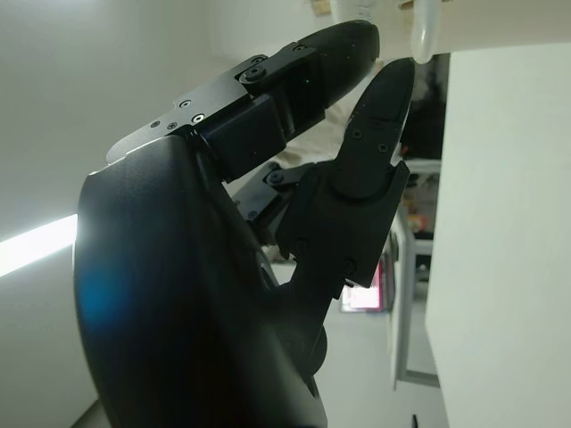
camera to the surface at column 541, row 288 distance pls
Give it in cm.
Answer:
23.9 centimeters.
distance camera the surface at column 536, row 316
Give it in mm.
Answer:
245 millimeters.
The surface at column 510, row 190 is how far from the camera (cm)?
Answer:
29.5 centimeters.
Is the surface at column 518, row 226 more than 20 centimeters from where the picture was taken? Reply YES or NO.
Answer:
YES.
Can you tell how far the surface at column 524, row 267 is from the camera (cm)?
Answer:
26.8 centimeters.
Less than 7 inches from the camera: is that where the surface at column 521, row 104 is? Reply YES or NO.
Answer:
NO.
